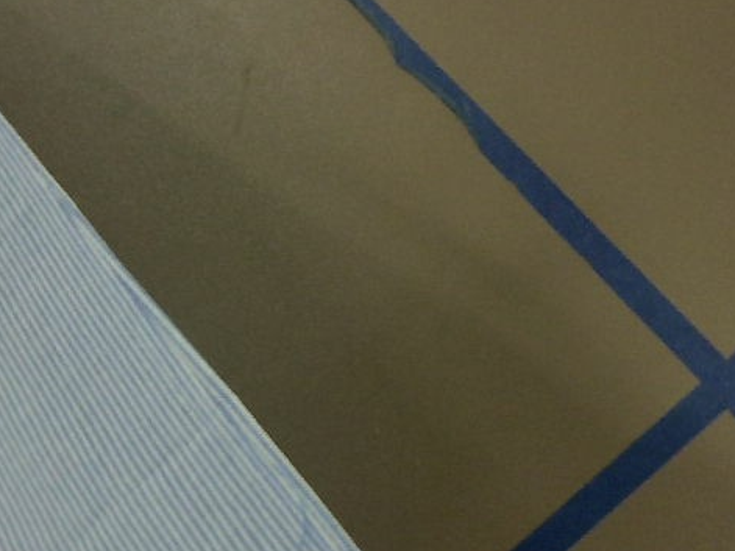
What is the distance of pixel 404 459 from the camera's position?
0.216 meters

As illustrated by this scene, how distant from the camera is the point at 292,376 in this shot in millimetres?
224

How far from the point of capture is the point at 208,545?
203 mm

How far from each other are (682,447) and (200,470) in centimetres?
14.0

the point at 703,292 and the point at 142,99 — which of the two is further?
the point at 142,99

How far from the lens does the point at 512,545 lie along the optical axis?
20.8 cm

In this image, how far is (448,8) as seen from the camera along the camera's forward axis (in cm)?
24.4

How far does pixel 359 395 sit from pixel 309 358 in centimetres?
1.9

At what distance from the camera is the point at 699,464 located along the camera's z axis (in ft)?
0.685

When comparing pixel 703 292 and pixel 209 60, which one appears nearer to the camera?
pixel 703 292

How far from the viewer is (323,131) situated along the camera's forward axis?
0.239 meters

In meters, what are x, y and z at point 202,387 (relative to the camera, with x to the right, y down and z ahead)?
(-0.051, 0.034, 0.219)

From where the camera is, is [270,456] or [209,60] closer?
[270,456]

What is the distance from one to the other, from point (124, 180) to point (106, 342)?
5.5 cm

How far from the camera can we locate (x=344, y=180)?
235 mm

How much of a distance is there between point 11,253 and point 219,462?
0.333 feet

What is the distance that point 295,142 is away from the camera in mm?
239

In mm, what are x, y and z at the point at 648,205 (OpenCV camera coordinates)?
(86, -22, 225)

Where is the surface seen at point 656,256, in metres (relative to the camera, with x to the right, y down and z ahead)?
(0.087, -0.006, 0.222)

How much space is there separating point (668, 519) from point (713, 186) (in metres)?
0.100
